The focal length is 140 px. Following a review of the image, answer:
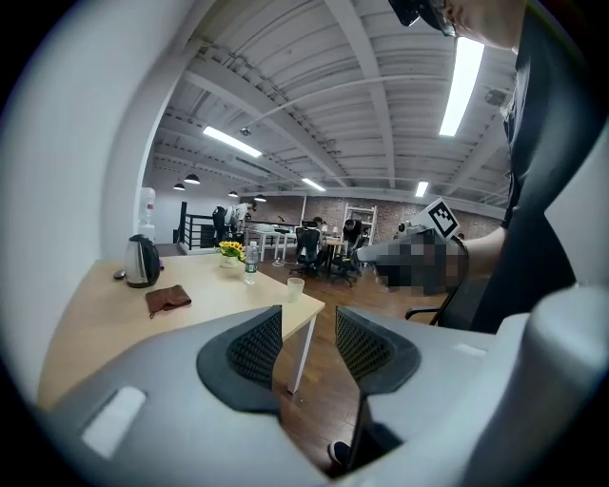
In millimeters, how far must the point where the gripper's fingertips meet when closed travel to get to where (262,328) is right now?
50

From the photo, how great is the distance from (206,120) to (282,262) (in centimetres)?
385.2

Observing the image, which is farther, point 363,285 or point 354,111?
point 363,285

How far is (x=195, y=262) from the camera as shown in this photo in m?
0.856

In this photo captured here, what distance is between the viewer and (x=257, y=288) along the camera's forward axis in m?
0.701

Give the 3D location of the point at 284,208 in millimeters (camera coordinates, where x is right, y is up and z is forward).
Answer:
(-801, 1199, 5448)

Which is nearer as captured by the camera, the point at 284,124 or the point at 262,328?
the point at 262,328

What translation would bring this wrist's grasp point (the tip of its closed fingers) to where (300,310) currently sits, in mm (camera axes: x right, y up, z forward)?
(-32, -254, 473)

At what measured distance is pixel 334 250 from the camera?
11.596 ft

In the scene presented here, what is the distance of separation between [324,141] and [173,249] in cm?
498.6

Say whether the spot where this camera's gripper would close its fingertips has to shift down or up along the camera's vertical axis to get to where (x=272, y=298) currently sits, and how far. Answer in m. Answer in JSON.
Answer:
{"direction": "down", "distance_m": 0.223}

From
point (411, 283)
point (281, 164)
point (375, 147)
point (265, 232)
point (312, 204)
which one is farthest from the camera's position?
point (312, 204)

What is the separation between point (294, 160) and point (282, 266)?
125.06 inches

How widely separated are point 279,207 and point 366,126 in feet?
13.471

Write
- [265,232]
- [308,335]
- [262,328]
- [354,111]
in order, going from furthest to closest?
[265,232]
[354,111]
[308,335]
[262,328]

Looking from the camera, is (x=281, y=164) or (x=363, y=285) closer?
(x=363, y=285)

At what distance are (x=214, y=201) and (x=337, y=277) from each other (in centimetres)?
541.4

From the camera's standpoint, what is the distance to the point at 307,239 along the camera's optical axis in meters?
2.814

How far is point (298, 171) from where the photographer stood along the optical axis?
486.5 centimetres

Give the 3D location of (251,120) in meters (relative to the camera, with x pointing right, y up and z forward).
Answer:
(-1.045, 2.317, 2.210)

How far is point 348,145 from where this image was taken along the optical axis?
110.85 inches

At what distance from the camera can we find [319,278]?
3151 mm

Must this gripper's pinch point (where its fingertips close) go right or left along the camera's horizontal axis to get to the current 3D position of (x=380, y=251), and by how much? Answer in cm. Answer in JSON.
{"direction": "right", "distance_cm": 10.7}

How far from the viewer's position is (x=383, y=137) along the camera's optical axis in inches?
74.26

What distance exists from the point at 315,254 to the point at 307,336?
225.2cm

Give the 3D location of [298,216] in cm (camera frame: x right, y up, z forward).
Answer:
(-27.5, 86.9, 528.3)

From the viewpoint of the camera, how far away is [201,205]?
485.5cm
